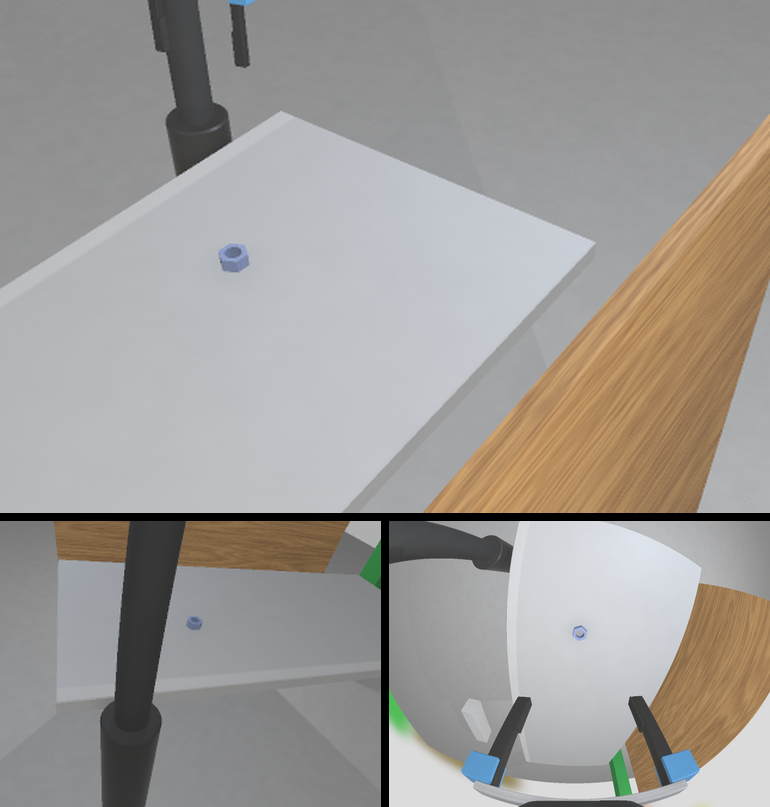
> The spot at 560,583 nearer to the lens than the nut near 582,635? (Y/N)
Y.
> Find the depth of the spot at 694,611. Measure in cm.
49.8 cm.
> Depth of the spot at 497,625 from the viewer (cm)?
111.4 cm.
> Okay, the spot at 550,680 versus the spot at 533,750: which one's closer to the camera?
The spot at 550,680.
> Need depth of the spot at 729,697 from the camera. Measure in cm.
30.4 cm.
